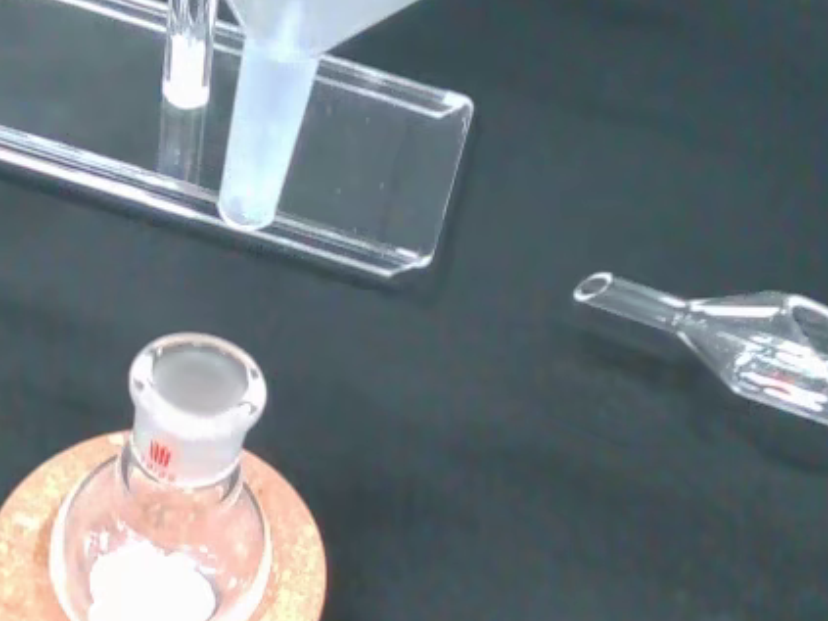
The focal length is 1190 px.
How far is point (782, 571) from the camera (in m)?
0.356
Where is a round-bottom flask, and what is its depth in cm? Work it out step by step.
Location: (161, 545)
Endpoints: (102, 464), (270, 548)
Apparent size = sqrt((270 - 102)**2 + (548 - 464)**2) = 188 px
Physical size ~ 4.3 cm
Depth = focal length * physical size / apparent size = 1190 * 4.3 / 188 = 27.2 cm
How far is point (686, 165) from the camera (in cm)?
47.0
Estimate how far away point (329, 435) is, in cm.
35.0
